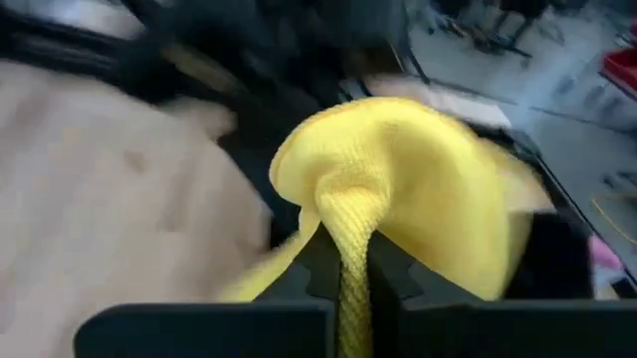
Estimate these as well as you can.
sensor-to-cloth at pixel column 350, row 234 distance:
8.0 cm.
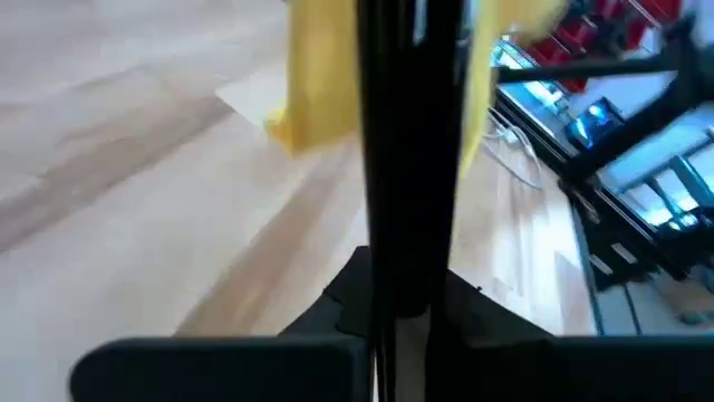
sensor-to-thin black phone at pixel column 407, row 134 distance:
5.7 cm.
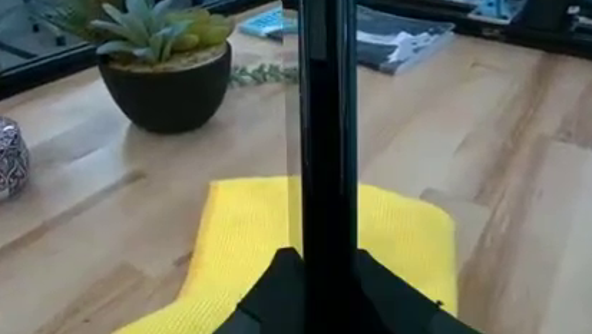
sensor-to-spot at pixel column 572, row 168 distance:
36.3 cm.
